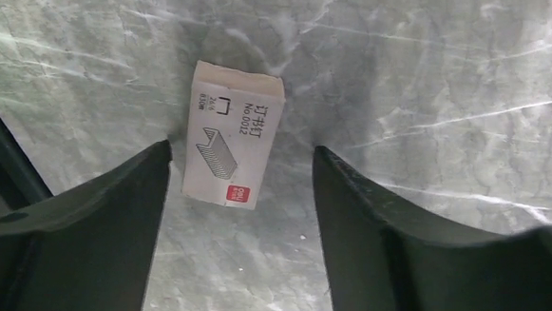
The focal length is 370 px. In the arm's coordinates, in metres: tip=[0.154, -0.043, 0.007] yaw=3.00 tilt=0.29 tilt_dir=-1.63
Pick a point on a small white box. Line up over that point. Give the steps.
Small white box: at (236, 106)
Spot straight below the gripper: (240, 150)
Gap right in the picture ~ 0.000 m
Gap up in the picture ~ 0.030 m
Picture right, in the arm's axes = (cos(yaw), sin(yaw)) = (cos(3.00), sin(3.00)) = (-0.990, 0.141)
Picture up, in the arm's axes = (-sin(yaw), cos(yaw)) = (-0.141, -0.990)
Move = gap right * picture right + gap up * picture up = 0.000 * (-0.990, 0.141) + 0.030 * (-0.141, -0.990) = (-0.004, -0.030) m
Goal = tip + move = (0.154, -0.043) + (-0.004, -0.030) = (0.150, -0.073) m
Length of the move = sqrt((-0.004)**2 + (-0.030)**2) = 0.030 m
Lined up already (within 0.02 m)? 0.030 >= 0.02, so no
